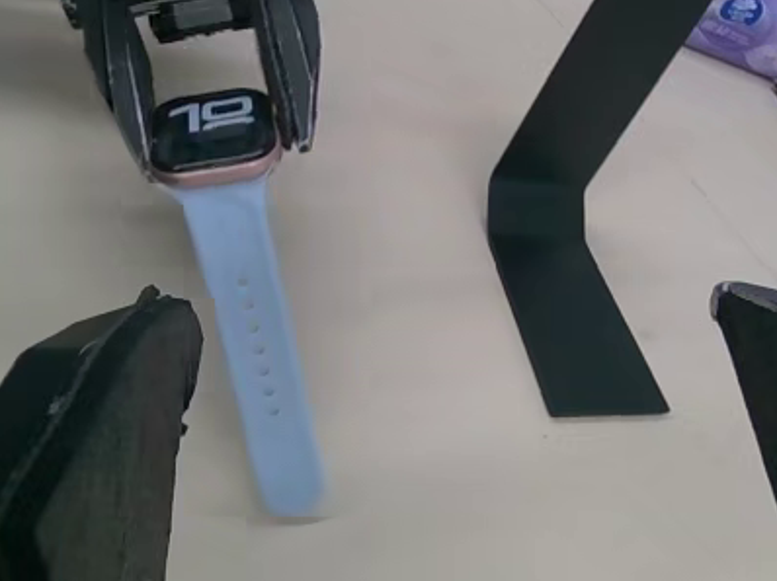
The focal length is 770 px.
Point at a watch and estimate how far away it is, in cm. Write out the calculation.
Pixel: (217, 139)
Edges: (208, 95), (259, 487)
Span in pixels = sqrt((259 - 208)^2 + (487 - 95)^2) = 395 px
Physical span ≈ 11.3 cm
Distance = focal length * physical span / span in pixels = 770 * 11.3 / 395 = 22.0 cm
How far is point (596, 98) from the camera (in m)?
0.32
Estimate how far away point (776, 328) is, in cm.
8.6
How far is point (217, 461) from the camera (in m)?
0.23
